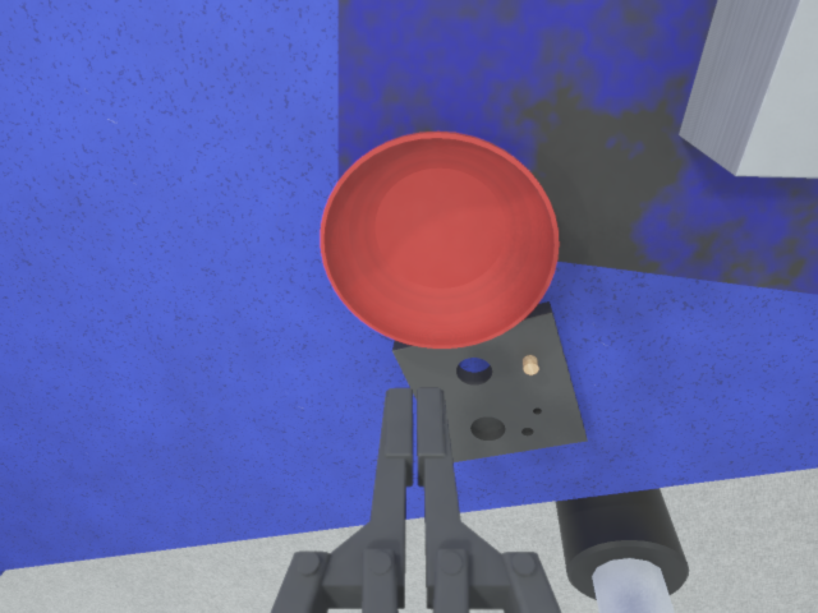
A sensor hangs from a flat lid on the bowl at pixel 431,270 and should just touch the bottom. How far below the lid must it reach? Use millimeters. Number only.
25
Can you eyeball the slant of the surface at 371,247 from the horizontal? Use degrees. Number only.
30
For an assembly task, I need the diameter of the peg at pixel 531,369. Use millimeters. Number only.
8
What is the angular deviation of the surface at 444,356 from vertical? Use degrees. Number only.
90
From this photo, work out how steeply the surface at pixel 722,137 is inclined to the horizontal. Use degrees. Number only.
90
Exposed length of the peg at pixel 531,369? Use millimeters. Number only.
7
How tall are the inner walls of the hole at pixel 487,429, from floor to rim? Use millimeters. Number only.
7
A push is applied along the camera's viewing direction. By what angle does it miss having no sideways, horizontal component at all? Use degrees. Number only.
34
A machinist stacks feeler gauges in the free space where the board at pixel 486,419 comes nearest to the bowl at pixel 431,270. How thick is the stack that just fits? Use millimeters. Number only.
11
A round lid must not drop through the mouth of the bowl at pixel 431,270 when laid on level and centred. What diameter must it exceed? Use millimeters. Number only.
109
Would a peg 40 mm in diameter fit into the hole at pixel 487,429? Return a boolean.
false
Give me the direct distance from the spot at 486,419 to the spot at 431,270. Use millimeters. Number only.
118
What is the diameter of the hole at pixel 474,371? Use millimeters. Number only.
22
